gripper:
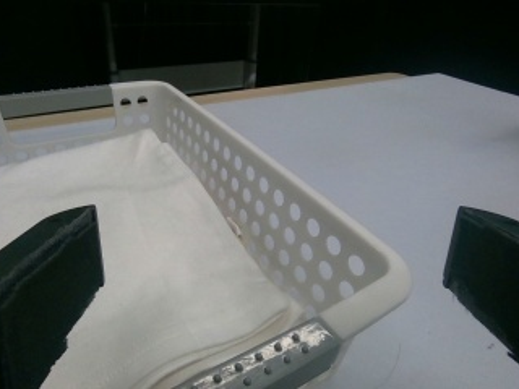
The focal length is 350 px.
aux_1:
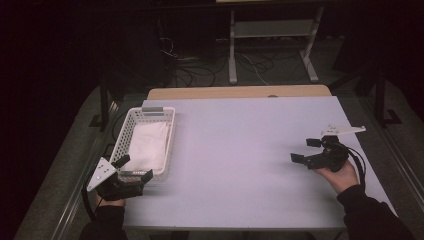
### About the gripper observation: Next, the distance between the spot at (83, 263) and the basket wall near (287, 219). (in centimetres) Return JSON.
{"estimate_cm": 12.4}

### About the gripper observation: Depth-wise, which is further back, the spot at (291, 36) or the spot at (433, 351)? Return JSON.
{"estimate": "spot at (291, 36)"}

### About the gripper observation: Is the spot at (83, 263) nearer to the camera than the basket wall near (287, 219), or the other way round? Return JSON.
{"estimate": "spot at (83, 263)"}

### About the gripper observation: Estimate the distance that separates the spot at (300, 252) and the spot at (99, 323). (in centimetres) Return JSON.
{"estimate_cm": 11.2}

